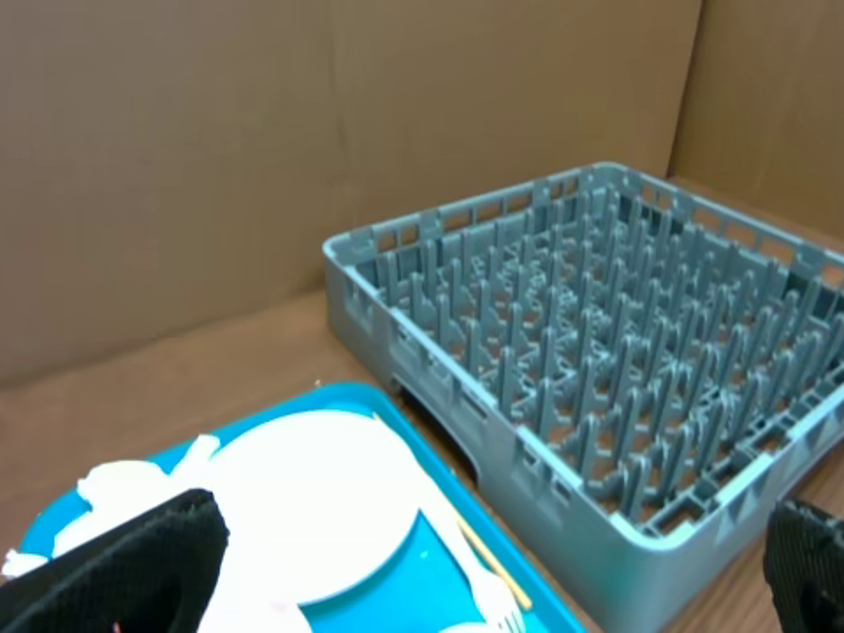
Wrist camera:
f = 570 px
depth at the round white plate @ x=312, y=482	48.4cm
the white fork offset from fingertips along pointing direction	20.7cm
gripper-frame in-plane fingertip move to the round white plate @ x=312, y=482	15.6cm left / 26.7cm down
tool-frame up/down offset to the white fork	29.4cm down
